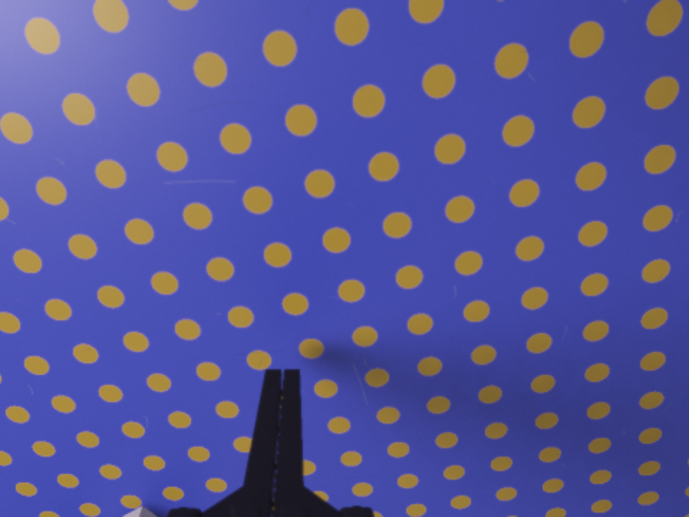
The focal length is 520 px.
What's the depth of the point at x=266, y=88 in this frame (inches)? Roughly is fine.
6
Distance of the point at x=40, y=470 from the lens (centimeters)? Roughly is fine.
22
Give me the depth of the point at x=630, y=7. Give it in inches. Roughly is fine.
6
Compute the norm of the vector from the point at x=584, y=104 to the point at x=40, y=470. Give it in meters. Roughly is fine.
0.25
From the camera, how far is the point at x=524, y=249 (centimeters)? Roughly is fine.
17
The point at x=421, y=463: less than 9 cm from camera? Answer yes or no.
No
